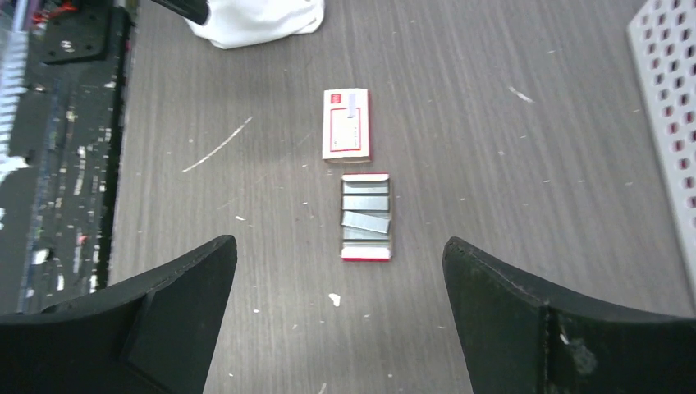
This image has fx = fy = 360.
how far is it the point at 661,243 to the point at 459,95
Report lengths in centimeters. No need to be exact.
20 cm.

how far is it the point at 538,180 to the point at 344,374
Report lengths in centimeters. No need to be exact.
22 cm.

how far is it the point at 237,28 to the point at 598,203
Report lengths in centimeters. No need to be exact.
36 cm.

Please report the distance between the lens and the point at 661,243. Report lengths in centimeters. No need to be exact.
27 cm.

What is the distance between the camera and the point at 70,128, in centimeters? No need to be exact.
35 cm.

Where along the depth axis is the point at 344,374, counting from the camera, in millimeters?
260 mm.

